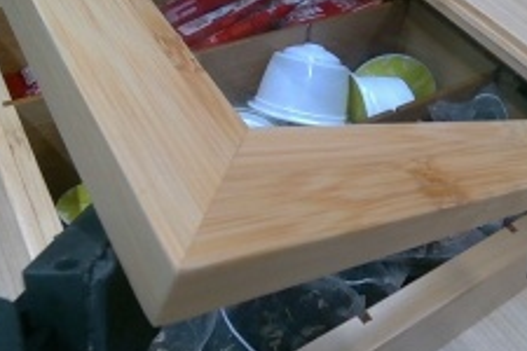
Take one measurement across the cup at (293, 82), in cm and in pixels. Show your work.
Actual size ~ 4.0 cm
Edge pixels: (263, 80), (347, 88)
Size in the image = sqrt((347 - 263)**2 + (88 - 80)**2) = 84 px
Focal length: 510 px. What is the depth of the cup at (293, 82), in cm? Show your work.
Depth = focal length * actual size / size in the image = 510 * 4.0 / 84 = 24.3 cm
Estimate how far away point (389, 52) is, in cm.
30.2
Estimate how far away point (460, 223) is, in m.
0.115
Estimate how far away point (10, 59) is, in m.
0.252
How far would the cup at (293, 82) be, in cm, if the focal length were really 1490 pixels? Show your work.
Depth = focal length * actual size / size in the image = 1490 * 4.0 / 84 = 71.0 cm
